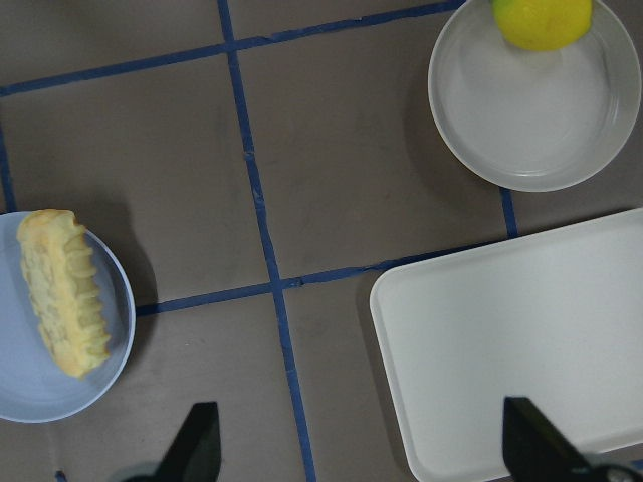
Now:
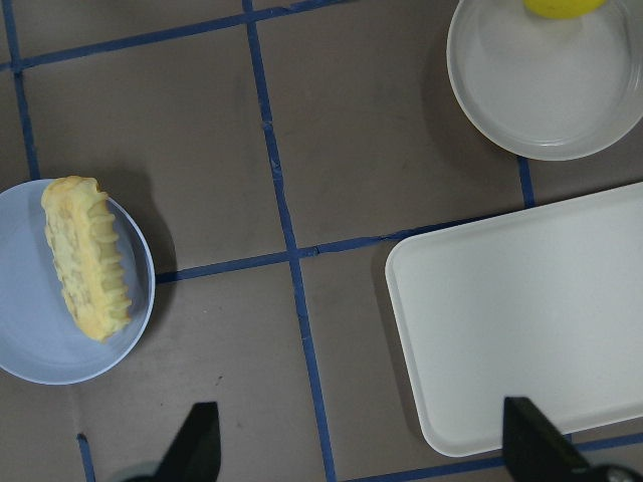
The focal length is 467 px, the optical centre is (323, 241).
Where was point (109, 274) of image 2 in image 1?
[85, 310]
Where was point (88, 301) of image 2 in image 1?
[65, 338]
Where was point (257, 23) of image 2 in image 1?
[238, 53]
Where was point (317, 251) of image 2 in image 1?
[301, 282]
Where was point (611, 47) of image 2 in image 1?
[591, 78]
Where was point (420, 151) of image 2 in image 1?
[403, 181]
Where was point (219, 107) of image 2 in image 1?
[200, 138]
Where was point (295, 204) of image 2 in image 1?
[279, 235]
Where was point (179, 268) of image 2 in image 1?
[160, 300]
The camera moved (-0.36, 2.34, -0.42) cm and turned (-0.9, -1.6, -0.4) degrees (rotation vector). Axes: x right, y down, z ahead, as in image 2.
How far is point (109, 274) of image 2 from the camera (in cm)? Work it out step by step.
Match in image 1: (85, 310)
Lens distortion: small
Without the rotation = (85, 310) rotated by (0.9, 1.6, 0.4) degrees = (101, 300)
Shift in y = 300 - 274 = 26 px
Pixels from centre = 300 - 241 = 59 px
Depth = (focal length · move down - pixels from centre · move ahead) / shift = (467 · 2.34 - 59 · (-0.42)) / 26 = (1092.78 - (-24.78)) / 26 = 1117.56 / 26 = 43.0 cm
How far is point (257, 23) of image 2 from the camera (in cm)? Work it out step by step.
Match in image 1: (238, 53)
Lens distortion: small
Without the rotation = (238, 53) rotated by (0.9, 1.6, 0.4) degrees = (252, 45)
Shift in y = 45 - 23 = 22 px
Pixels from centre = 45 - 241 = -196 px
Depth = (focal length · move down - pixels from centre · move ahead) / shift = (467 · 2.34 - (-196) · (-0.42)) / 22 = (1092.78 - 82.32) / 22 = 1010.46 / 22 = 45.9 cm
